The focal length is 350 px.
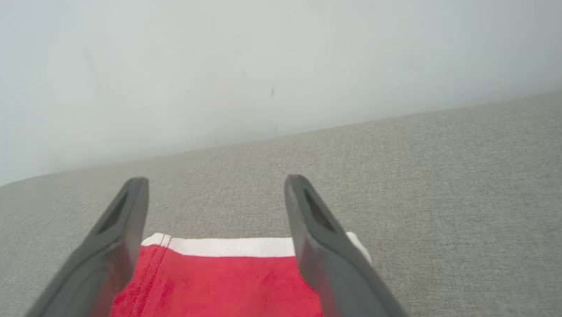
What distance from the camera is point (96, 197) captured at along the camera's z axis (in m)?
0.39

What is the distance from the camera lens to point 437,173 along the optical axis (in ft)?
0.89

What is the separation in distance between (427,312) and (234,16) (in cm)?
40.9

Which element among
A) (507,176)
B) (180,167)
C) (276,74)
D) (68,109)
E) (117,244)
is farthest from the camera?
(68,109)

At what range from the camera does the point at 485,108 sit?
333 mm

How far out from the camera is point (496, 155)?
273 mm

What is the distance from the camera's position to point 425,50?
0.46 meters

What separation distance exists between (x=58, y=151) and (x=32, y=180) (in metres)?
0.16

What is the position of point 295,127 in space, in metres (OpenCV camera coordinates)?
(0.021, -0.048, 0.545)

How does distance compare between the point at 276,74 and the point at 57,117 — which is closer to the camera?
the point at 276,74

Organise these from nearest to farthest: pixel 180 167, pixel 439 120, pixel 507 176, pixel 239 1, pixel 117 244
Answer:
pixel 117 244 → pixel 507 176 → pixel 439 120 → pixel 180 167 → pixel 239 1

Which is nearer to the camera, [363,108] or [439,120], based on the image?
[439,120]

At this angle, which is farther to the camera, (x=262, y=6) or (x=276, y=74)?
(x=276, y=74)

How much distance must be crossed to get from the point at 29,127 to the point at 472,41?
2.473ft

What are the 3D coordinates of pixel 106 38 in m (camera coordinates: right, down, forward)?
(-0.265, -0.185, 0.502)

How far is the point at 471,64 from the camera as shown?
18.14 inches

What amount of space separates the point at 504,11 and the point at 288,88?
0.856 ft

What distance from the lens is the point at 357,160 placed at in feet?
1.02

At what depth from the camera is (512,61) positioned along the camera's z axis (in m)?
0.45

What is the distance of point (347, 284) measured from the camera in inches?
2.88

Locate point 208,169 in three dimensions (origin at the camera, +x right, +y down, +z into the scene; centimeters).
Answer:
(-7.8, 1.1, 36.7)

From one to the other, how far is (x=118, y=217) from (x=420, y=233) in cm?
19.5

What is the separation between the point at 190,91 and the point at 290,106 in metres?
0.16
